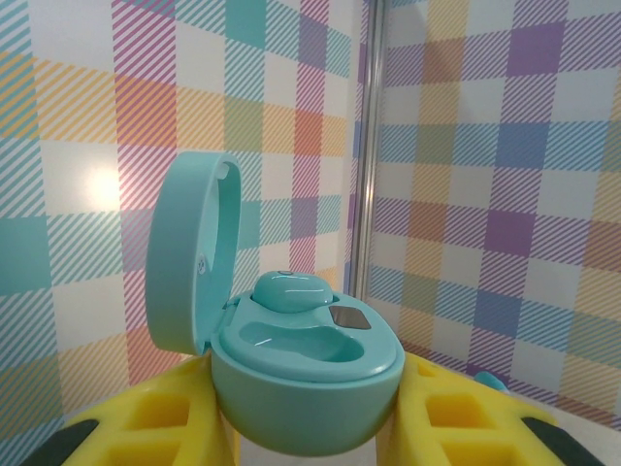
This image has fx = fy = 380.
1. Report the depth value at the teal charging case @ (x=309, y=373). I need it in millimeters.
About 61 millimeters.
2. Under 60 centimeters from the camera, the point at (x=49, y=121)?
yep
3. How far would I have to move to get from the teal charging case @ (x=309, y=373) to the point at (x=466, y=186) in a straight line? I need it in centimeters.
Approximately 85.0 centimeters.
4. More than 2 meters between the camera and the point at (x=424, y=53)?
nope
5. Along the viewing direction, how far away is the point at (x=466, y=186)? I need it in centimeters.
About 82.6 centimeters from the camera.
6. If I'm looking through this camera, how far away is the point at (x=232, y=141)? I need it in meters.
It's roughly 0.642 meters from the lens.
